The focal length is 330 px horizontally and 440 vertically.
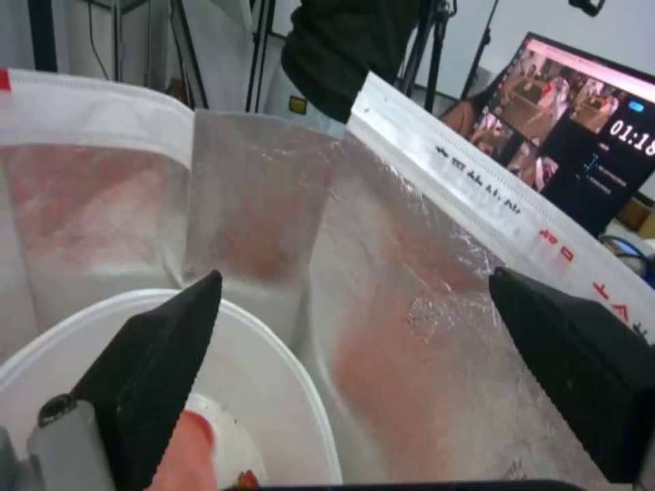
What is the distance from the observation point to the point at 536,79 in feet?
4.14

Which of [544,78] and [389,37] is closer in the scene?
[389,37]

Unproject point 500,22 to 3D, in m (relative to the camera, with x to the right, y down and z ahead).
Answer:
(1.300, -1.279, 2.479)

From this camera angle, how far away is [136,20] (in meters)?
1.60

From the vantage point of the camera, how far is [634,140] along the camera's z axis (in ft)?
3.14

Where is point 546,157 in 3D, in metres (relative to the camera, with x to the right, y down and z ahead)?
(0.785, -0.245, 1.184)

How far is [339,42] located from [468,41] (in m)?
2.24

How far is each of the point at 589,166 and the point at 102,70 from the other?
1.82m

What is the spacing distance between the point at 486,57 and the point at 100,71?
257.0cm

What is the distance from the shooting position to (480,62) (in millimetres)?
2601

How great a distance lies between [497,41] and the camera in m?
2.52

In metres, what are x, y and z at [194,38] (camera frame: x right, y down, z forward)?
(-1.018, -1.196, 2.507)

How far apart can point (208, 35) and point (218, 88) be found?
11.70 inches

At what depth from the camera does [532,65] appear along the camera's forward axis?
1.28 meters

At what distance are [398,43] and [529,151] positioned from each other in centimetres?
72.5

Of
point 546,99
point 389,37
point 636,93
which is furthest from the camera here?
point 546,99

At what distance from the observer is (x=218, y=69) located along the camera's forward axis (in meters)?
2.60

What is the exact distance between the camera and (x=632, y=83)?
3.246ft

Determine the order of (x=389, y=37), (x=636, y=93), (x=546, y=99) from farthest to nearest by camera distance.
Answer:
(x=546, y=99) → (x=636, y=93) → (x=389, y=37)

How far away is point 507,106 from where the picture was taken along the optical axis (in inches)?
53.53

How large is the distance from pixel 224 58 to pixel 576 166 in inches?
93.70

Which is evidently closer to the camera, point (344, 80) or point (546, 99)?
point (344, 80)
